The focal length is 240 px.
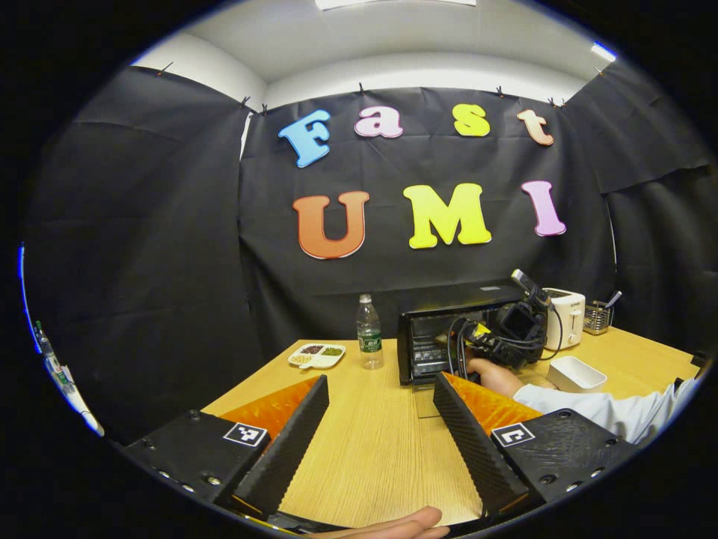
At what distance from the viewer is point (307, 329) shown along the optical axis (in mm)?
922

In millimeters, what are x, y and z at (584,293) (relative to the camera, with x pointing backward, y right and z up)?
(-680, 965, -114)

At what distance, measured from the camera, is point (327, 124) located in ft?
3.029

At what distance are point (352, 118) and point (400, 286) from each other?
2.952ft

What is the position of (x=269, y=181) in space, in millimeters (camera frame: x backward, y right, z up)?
(-929, -398, 432)

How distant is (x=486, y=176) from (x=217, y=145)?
3.858ft

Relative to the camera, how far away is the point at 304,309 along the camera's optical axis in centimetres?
91.2

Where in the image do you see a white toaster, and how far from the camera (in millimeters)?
(568, 319), 403 millimeters

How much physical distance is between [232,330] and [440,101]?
4.970 feet

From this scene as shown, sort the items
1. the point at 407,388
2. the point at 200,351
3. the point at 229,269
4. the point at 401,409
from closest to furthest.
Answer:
the point at 401,409 → the point at 407,388 → the point at 200,351 → the point at 229,269

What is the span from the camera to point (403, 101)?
900 millimetres

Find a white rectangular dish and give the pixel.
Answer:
[577, 373]

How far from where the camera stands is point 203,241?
2.389 feet

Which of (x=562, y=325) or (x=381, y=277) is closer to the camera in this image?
(x=562, y=325)

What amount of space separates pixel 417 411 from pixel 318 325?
2.036ft

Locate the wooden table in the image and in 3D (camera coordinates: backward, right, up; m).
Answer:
[372, 448], at (-0.258, 0.010, -0.300)

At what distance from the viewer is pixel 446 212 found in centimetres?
87.5

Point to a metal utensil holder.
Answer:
(597, 319)

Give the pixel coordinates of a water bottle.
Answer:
(369,332)

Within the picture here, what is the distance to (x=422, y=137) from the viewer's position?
2.919 feet

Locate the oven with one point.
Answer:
[463, 293]

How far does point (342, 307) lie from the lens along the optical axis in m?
0.897

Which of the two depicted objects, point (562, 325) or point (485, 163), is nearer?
point (562, 325)
